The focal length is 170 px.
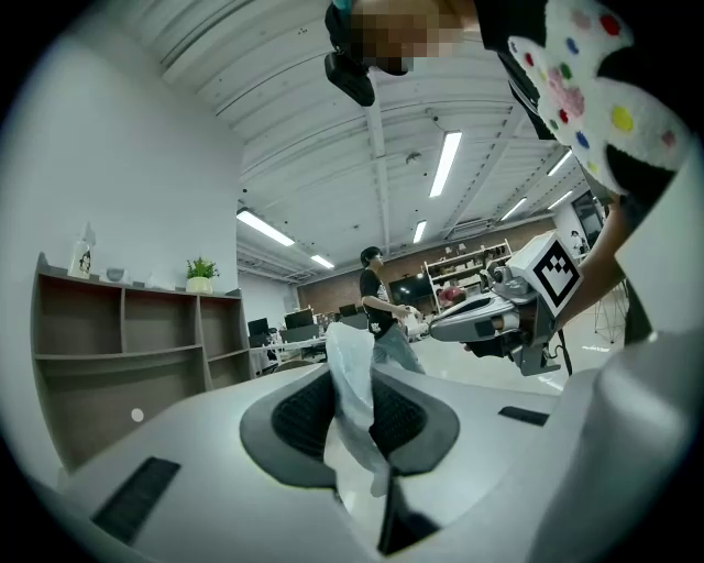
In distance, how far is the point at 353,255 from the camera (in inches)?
194.19

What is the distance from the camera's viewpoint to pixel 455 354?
7.654 ft

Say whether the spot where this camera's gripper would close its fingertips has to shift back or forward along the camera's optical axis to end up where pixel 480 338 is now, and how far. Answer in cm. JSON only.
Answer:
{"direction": "forward", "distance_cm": 4.4}

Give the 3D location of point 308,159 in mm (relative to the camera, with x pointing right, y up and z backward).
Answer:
(-553, 1524, -1741)

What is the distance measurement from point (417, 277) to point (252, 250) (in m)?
4.45

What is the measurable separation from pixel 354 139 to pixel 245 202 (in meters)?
1.78

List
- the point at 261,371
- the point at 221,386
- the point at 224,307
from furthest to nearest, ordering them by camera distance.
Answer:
the point at 261,371 → the point at 224,307 → the point at 221,386

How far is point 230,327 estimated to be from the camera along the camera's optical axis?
2.600 feet

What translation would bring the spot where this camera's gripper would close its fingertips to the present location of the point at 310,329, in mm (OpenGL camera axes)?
(-768, -800, -2745)

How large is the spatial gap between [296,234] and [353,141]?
7.729ft

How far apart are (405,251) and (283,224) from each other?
3.50 metres

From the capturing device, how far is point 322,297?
198.36 inches

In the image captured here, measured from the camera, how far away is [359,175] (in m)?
2.22

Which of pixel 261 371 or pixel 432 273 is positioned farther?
pixel 432 273

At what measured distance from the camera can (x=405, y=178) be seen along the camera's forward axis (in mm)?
2486

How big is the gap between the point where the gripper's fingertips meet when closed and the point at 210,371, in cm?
93.8

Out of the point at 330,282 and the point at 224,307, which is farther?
the point at 330,282

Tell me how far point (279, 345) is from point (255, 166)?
9.782 feet

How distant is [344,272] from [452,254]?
11.015 feet

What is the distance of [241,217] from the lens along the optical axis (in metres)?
1.75

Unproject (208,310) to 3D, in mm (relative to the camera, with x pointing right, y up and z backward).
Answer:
(-756, -150, -694)

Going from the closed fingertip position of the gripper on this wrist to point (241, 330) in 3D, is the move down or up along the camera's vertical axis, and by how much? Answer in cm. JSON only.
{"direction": "down", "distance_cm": 21.1}

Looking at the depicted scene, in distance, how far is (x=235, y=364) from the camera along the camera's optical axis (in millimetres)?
754

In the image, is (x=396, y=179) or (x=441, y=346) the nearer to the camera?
(x=396, y=179)

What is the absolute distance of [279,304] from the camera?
16.830 feet

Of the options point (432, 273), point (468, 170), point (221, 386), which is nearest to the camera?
point (221, 386)

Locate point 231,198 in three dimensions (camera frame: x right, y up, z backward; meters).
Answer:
(-0.945, 0.653, -1.031)
